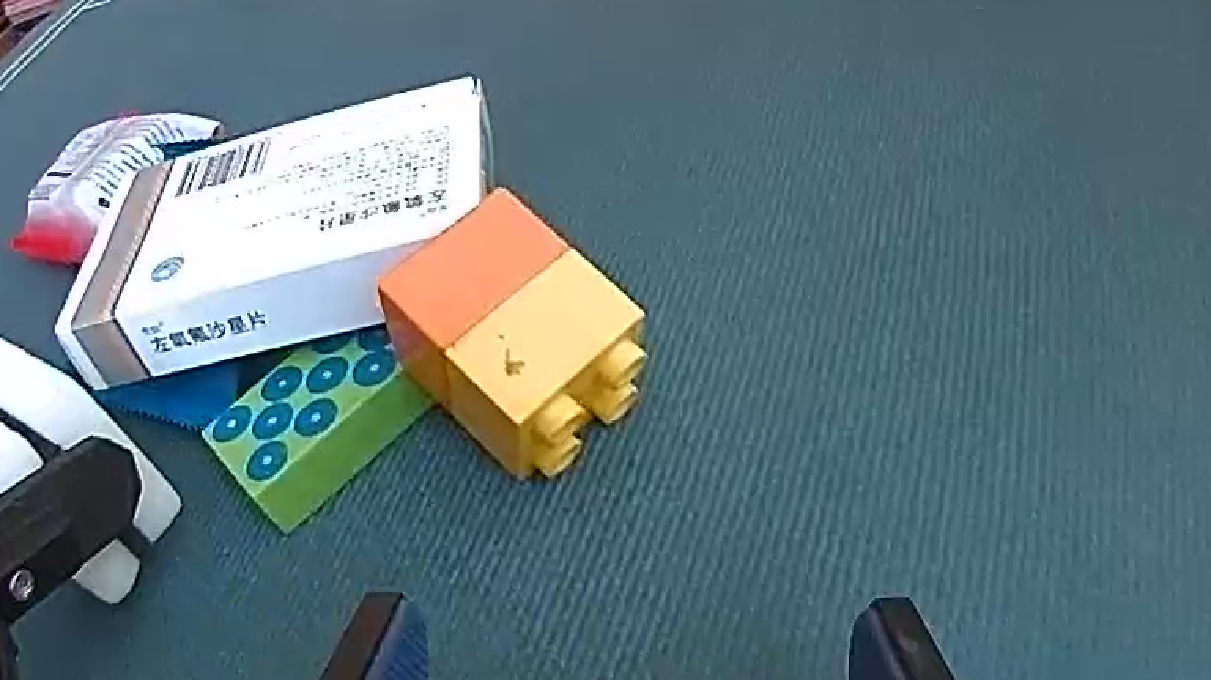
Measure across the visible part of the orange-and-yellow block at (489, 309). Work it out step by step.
Real size ≈ 4.9 cm
Endpoints: (422, 245), (608, 422)
Size in pixels = sqrt((608 - 422)^2 + (422 - 245)^2) = 257 px
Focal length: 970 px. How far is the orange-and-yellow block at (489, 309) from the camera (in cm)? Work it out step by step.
Depth = focal length * real size / size in pixels = 970 * 4.9 / 257 = 18.5 cm
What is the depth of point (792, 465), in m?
0.177
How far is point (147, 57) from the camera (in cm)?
40.8
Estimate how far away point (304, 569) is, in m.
0.186
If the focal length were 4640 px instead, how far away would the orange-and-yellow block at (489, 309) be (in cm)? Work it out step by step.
Depth = focal length * real size / size in pixels = 4640 * 4.9 / 257 = 88.5 cm
